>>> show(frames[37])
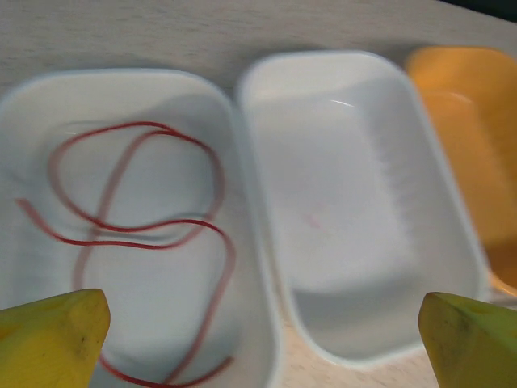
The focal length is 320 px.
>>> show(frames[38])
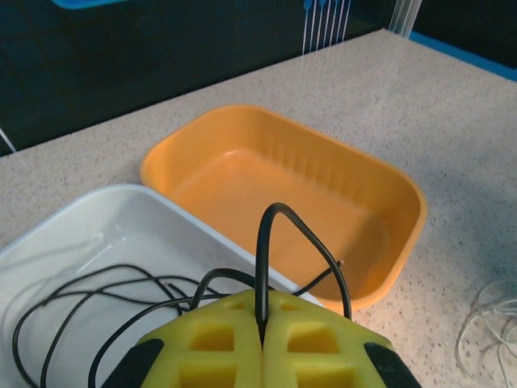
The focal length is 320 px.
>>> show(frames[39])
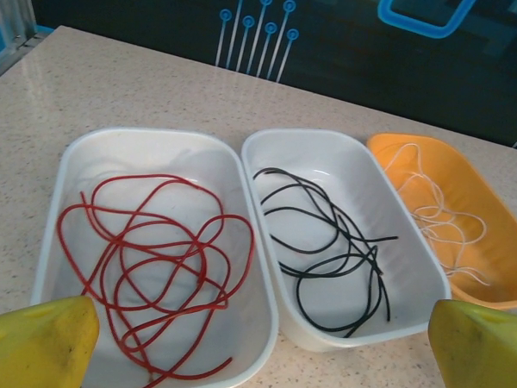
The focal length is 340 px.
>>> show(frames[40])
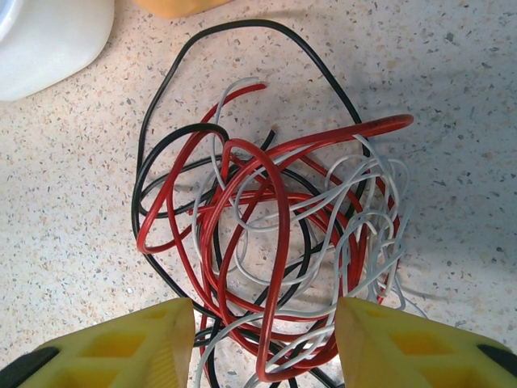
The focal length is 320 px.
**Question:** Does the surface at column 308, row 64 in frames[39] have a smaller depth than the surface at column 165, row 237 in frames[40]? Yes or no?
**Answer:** No.

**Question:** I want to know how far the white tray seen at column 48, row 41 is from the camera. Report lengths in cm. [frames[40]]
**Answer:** 17.8 cm.

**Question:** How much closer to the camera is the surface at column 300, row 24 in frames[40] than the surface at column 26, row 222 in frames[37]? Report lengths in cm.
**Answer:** 4.8 cm.

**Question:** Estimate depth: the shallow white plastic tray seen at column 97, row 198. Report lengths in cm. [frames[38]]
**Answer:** 26.5 cm.

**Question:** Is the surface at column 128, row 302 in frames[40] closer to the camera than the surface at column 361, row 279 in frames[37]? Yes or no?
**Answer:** Yes.

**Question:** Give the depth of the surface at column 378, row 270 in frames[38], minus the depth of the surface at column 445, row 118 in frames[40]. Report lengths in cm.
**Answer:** 12.8 cm.

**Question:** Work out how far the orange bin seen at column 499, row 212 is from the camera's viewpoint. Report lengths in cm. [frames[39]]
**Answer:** 41.3 cm.

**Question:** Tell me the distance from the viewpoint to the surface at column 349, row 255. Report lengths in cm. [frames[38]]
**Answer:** 30.1 cm.

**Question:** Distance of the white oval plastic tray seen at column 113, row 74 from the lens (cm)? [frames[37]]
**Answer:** 22.4 cm.

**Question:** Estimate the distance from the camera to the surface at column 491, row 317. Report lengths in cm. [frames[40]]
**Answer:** 14.0 cm.

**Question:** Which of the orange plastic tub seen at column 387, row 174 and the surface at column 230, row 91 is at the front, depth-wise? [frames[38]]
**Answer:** The orange plastic tub seen at column 387, row 174.

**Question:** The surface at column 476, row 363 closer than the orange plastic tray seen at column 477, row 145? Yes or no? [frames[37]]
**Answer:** Yes.

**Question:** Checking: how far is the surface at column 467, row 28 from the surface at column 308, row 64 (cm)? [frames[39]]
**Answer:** 24.8 cm.

